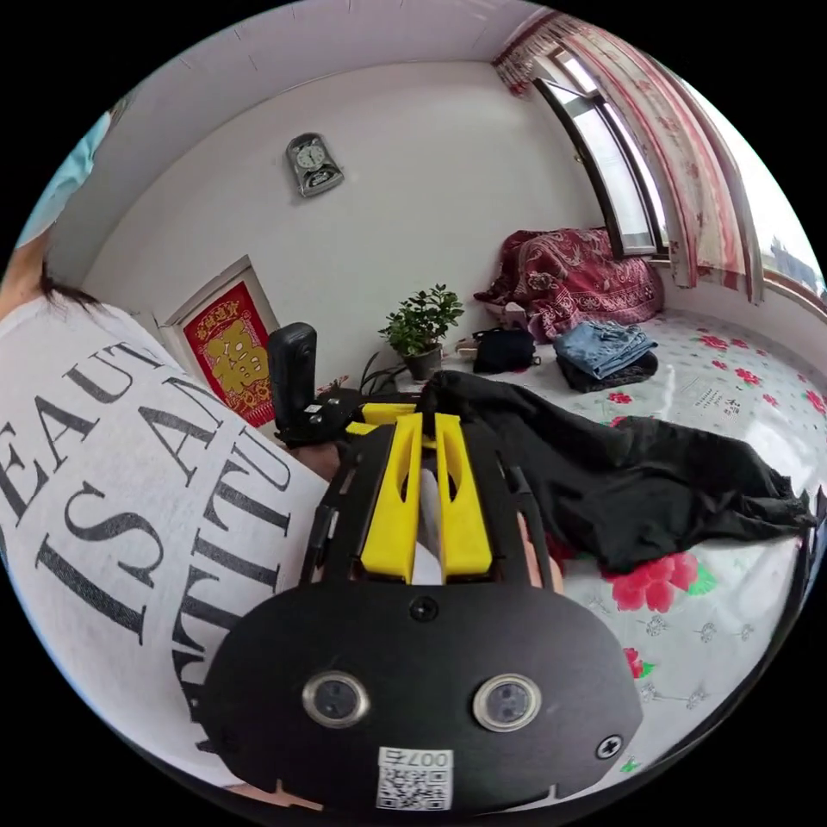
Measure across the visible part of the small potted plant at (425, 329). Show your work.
Physical size ≈ 42.6 cm
Opposite edges: (399, 356), (457, 298)
Size in the image = sqrt((457 - 399)^2 + (356 - 298)^2) = 82 px
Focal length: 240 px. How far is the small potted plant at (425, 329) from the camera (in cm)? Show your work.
Distance from the camera = focal length * physical size / size in the image = 240 * 42.6 / 82 = 124.7 cm
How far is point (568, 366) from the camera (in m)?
0.866
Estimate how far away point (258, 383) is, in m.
1.770
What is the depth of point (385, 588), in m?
0.048
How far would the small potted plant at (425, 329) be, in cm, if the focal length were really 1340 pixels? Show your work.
Distance from the camera = focal length * physical size / size in the image = 1340 * 42.6 / 82 = 696.1 cm
